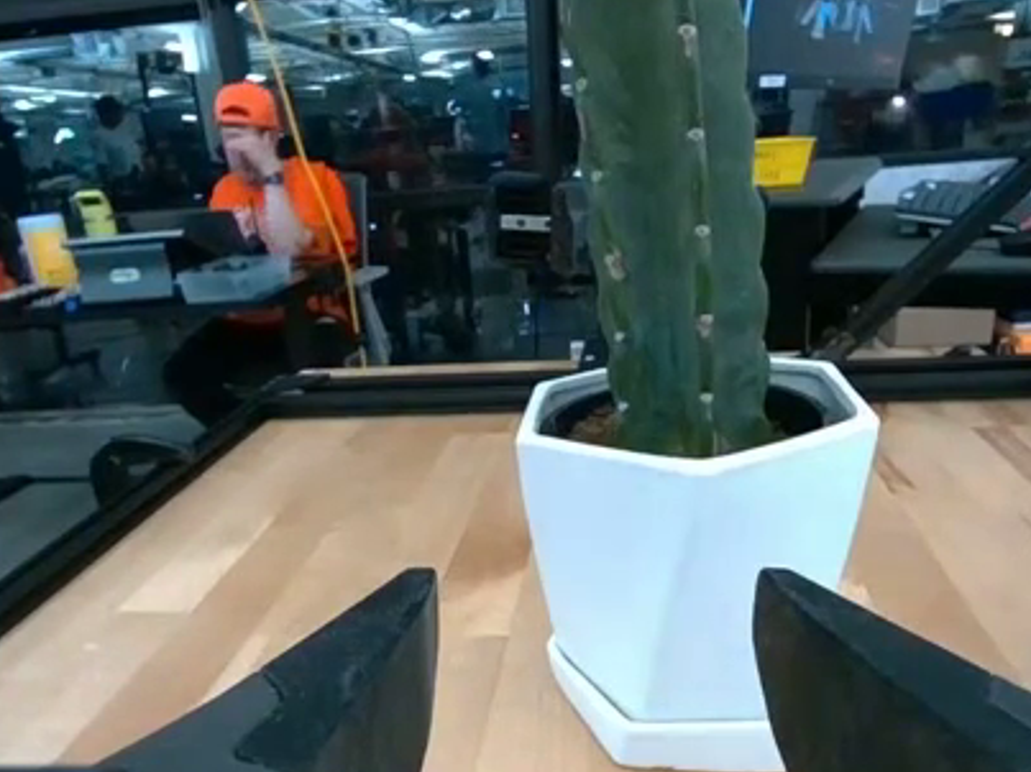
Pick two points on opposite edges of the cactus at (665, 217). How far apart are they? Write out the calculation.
Real span ≈ 6.1 cm
Opposite edges: (593, 227), (760, 206)
Span in pixels = √((760 - 593)² + (227 - 206)²) = 168 px
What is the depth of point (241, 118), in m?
2.547
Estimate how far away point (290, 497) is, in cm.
63.0
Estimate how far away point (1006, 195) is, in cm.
66.7
